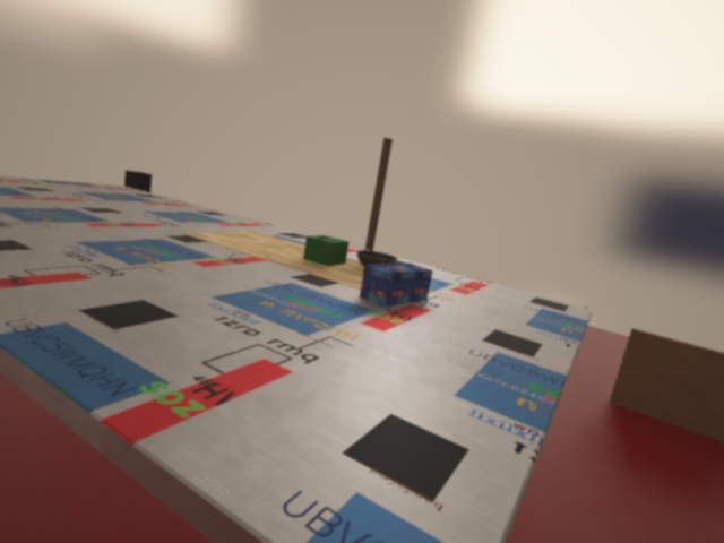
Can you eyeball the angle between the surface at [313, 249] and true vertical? About 0 degrees
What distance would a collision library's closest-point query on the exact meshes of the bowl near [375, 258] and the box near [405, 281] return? About 13.6 centimeters
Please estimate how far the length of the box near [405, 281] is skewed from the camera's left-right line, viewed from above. About 45 degrees
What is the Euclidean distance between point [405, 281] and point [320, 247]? About 28.5 centimeters
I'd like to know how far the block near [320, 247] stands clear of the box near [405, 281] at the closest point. About 20.0 centimeters
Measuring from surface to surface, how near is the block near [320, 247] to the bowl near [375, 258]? About 2.1 centimeters
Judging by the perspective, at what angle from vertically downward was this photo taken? About 78 degrees
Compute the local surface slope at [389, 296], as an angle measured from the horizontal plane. About 89 degrees
